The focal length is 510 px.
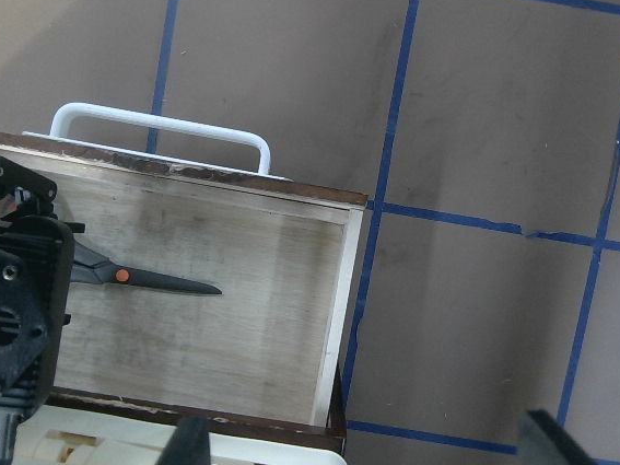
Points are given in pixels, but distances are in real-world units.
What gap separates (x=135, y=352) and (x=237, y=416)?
122mm

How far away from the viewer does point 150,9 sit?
0.523m

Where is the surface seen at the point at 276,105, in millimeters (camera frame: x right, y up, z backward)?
(-35, 131, -527)

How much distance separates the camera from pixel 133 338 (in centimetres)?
41.8

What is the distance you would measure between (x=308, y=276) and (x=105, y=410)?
17.7 centimetres

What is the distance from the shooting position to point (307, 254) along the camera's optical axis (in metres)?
0.419

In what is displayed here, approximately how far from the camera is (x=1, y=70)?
0.531 m

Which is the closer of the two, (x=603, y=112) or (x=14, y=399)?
(x=14, y=399)

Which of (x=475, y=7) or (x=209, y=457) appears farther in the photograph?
(x=475, y=7)

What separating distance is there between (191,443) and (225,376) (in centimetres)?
30.0

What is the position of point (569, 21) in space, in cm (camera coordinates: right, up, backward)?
(26.4, 21.5, -51.3)

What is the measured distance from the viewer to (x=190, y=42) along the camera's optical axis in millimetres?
525

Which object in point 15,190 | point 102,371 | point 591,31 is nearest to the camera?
point 15,190

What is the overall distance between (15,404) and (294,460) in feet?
0.527

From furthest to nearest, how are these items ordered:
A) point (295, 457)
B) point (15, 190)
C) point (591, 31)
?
point (591, 31) > point (295, 457) > point (15, 190)

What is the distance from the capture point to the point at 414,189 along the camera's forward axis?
0.529 meters

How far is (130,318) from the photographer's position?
0.418 meters

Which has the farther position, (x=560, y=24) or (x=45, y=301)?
(x=560, y=24)

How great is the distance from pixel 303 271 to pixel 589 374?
351 mm

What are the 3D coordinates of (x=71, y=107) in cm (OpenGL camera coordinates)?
(-17.8, 9.3, -38.4)

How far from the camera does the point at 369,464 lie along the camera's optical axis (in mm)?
550

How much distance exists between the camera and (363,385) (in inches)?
21.43

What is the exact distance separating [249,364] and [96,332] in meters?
0.128
